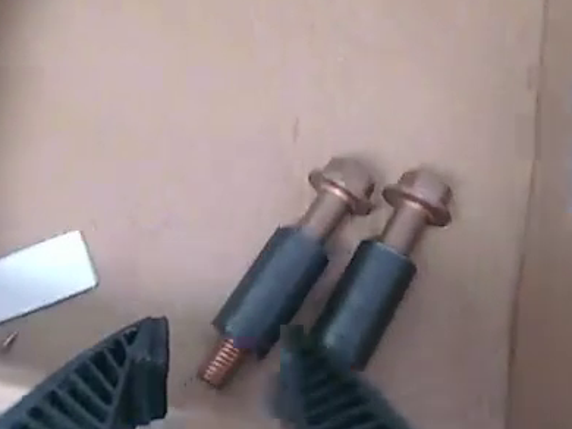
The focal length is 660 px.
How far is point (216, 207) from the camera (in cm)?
20.4
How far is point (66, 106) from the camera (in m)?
0.210
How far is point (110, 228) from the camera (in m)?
0.202
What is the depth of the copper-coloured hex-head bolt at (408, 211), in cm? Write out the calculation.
Physical size ≈ 2.2 cm
Edges: (383, 231), (445, 184)
Apparent size = √((445 − 383)² + (231 − 184)²) = 78 px
Depth = focal length × physical size / apparent size = 660 × 2.2 / 78 = 18.6 cm
